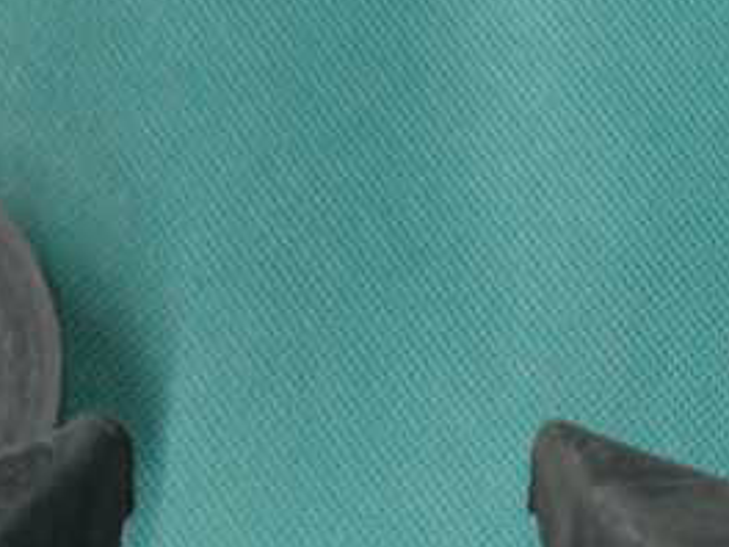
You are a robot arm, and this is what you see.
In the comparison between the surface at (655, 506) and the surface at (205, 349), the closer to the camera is the surface at (655, 506).
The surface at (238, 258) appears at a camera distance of 25.8 cm.
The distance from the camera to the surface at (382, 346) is 25.7 cm.
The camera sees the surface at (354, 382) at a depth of 25.5 cm.
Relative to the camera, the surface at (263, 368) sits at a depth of 25.4 cm.
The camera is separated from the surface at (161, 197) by 26.0 cm.
